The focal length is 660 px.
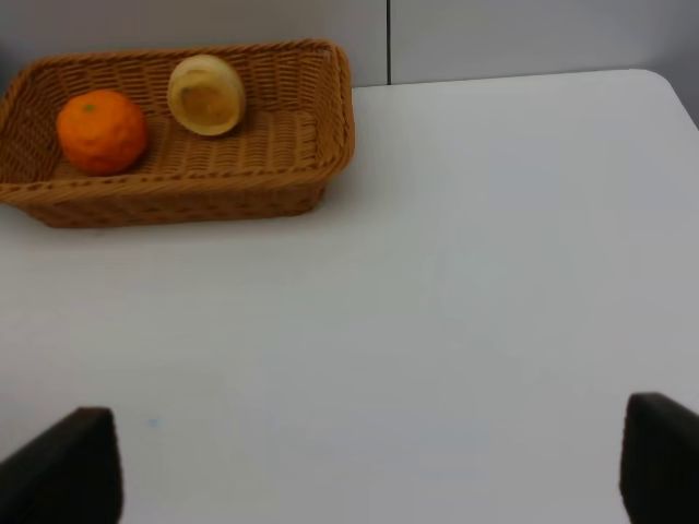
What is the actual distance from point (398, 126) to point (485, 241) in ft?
0.541

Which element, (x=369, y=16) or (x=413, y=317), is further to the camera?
(x=369, y=16)

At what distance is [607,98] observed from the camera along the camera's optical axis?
0.622 meters

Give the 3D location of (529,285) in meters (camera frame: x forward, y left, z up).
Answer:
(0.475, -0.130, -0.014)

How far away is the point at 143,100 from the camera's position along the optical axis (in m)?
0.625

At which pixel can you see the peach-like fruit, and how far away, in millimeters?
(205, 95), 571 millimeters

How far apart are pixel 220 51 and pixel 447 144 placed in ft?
0.724

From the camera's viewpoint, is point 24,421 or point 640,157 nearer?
point 24,421

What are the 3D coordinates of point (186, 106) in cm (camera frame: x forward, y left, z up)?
(57.7, 14.2, 14.0)

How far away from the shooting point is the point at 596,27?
630 mm

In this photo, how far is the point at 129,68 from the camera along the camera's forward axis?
60.3cm

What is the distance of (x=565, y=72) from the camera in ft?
2.179

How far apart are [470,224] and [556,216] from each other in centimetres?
6.8

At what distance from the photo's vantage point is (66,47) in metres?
0.635

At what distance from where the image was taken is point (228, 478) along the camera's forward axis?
0.390 metres

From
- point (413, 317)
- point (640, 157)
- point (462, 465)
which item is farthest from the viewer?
point (640, 157)

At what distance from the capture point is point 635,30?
2.078 ft

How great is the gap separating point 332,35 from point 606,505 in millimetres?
466

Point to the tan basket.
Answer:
[318,164]
